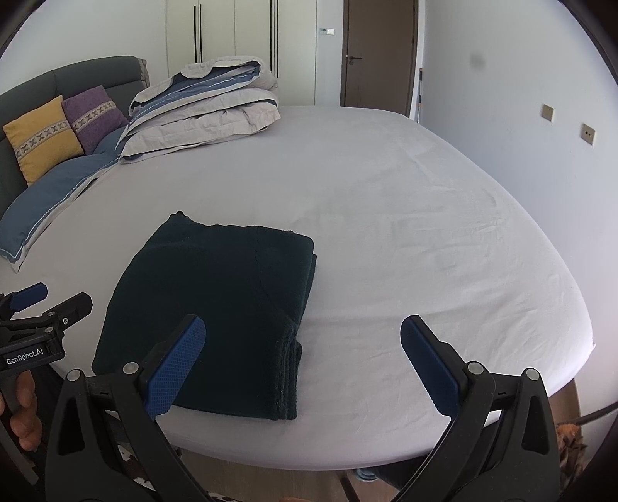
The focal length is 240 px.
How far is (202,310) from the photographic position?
0.24m

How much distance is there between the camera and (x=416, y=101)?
2.34m

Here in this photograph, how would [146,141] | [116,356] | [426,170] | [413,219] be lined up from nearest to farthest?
[116,356]
[413,219]
[426,170]
[146,141]

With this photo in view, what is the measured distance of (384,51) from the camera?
1.99 meters

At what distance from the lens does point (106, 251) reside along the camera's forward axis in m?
0.36

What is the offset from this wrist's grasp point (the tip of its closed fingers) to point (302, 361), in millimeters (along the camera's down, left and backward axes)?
(84, 2, -113)

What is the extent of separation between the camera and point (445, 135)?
1.88 m

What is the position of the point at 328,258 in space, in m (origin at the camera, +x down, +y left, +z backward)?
(0.012, -0.039, -0.360)

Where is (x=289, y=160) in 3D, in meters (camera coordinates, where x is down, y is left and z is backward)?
(-0.252, 0.039, -0.639)

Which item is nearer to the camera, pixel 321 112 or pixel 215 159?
pixel 215 159

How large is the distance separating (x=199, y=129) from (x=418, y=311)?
2.997ft

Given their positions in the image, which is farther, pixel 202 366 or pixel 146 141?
pixel 146 141

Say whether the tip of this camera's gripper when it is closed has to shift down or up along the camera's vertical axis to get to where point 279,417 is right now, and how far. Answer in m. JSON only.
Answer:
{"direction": "down", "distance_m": 0.108}

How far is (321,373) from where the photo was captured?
23.2 centimetres

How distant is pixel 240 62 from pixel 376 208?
2.717 feet

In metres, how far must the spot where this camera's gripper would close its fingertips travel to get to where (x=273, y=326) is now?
0.10

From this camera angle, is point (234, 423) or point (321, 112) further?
point (321, 112)

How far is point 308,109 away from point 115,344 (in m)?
1.47

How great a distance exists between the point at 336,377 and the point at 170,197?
20.63 inches

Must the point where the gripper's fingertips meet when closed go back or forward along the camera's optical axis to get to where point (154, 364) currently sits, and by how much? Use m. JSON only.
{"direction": "back", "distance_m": 0.062}

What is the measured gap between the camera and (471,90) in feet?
4.20

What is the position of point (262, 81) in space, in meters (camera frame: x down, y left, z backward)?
(-0.731, 0.177, -0.839)

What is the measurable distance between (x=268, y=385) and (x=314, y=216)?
32.2 cm

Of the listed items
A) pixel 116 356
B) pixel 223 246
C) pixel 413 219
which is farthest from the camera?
pixel 413 219

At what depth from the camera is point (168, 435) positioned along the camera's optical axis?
16.2 centimetres

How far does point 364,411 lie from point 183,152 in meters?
0.92

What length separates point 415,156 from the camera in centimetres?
69.3
